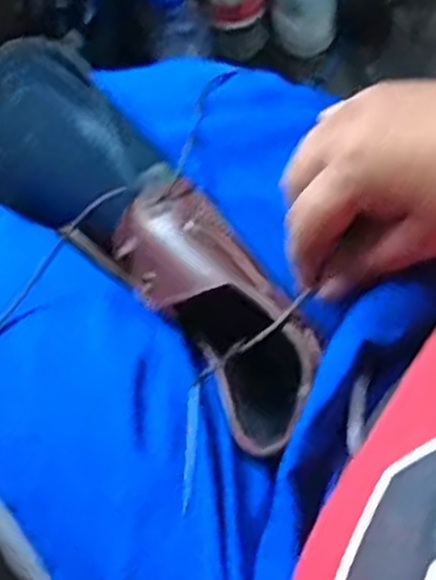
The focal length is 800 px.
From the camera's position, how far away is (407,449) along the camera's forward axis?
0.819ft

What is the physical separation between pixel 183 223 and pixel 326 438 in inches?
4.94

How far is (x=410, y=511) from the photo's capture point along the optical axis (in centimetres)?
23.6

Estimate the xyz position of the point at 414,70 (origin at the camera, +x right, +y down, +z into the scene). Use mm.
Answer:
(223, -250, 896)

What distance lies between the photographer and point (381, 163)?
0.302 meters

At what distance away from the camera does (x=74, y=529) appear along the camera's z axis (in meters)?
0.353

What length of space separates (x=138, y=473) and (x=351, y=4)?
663mm

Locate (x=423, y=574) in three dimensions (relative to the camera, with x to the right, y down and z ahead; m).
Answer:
(0.058, 0.080, 0.223)

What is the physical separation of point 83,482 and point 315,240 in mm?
146

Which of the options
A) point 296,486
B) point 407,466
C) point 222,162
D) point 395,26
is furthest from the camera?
point 395,26

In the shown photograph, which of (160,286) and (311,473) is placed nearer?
(311,473)

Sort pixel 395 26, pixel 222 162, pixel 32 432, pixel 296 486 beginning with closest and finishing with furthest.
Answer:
pixel 296 486 < pixel 32 432 < pixel 222 162 < pixel 395 26

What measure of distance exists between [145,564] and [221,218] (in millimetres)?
164

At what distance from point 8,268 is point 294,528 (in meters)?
0.188

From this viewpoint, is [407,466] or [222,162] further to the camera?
[222,162]

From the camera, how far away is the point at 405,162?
30.0cm

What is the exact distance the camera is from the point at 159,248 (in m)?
0.389

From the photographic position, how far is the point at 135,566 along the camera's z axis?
34.3 cm

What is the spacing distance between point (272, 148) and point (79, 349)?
138 mm

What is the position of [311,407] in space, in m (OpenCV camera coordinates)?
(0.039, 0.049, 0.332)

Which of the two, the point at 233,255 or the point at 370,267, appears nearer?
the point at 370,267

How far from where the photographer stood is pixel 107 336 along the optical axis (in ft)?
1.250

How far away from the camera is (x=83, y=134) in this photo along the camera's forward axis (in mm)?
409
